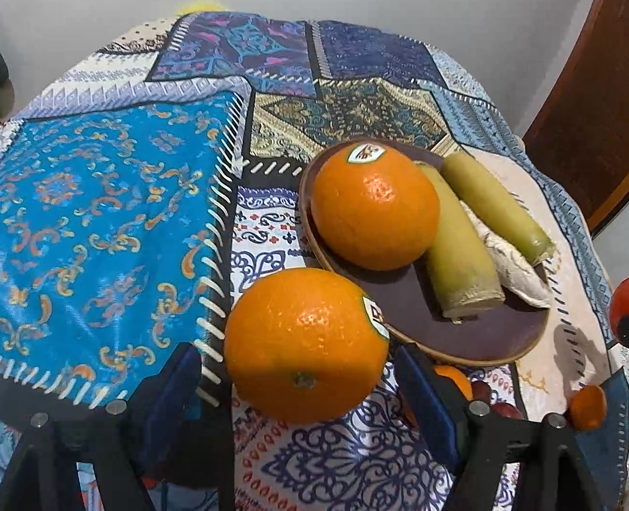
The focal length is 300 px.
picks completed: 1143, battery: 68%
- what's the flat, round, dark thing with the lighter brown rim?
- a plate
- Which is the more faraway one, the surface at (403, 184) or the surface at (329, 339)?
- The surface at (403, 184)
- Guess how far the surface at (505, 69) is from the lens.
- 125 cm
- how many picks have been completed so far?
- 1143 picks have been completed.
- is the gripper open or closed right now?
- the gripper is open, with its two fingers spread apart.
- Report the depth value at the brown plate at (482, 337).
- 14 cm
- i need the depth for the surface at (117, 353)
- 12 cm
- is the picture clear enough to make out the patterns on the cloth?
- yes, it's sharp enough to see the cloth's patterns clearly.
